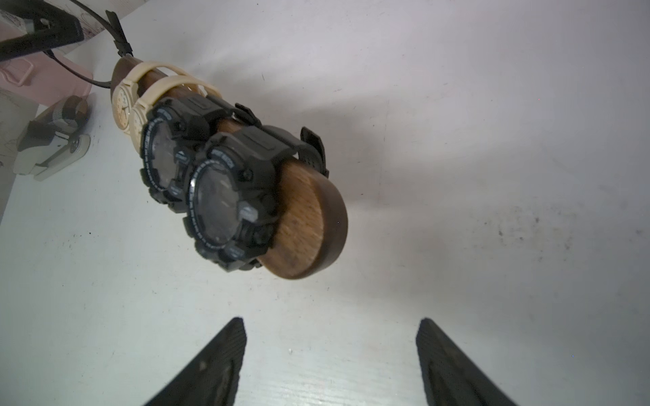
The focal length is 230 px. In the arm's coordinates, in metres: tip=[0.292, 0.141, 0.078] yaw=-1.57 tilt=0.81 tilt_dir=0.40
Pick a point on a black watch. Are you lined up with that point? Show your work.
Black watch: pixel (231, 219)
Going straight down, the gripper lands at: (367, 305)
Gap right in the picture ≈ -0.038 m
Gap up in the picture ≈ 0.043 m
Picture right, in the arm's axes = (cos(yaw), sin(yaw)) = (cos(-1.57), sin(-1.57)) = (0.001, -1.000)
Picture up, in the arm's axes = (-sin(yaw), cos(yaw)) = (1.000, 0.001)
Move = gap right × picture right + gap up × picture up = -0.038 × (0.001, -1.000) + 0.043 × (1.000, 0.001) = (0.043, 0.038) m
Goal = tip + move = (0.292, 0.141) + (0.043, 0.038) = (0.335, 0.179) m
Length of the move = √(0.043² + 0.038²) = 0.057 m
Lined up (within 0.02 m)? 0.057 ≥ 0.02, so no
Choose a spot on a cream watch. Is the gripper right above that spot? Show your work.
Cream watch: pixel (143, 105)
Going straight down, the gripper lands at: (367, 305)
Gap right in the picture ≈ -0.127 m
Gap up in the picture ≈ 0.122 m
Picture right, in the arm's axes = (cos(yaw), sin(yaw)) = (cos(-1.57), sin(-1.57)) = (0.001, -1.000)
Picture up, in the arm's axes = (-sin(yaw), cos(yaw)) = (1.000, 0.001)
Move = gap right × picture right + gap up × picture up = -0.127 × (0.001, -1.000) + 0.122 × (1.000, 0.001) = (0.122, 0.127) m
Goal = tip + move = (0.292, 0.141) + (0.122, 0.127) = (0.414, 0.268) m
Length of the move = √(0.122² + 0.127²) = 0.176 m
Lined up (within 0.02 m)? 0.176 ≥ 0.02, so no
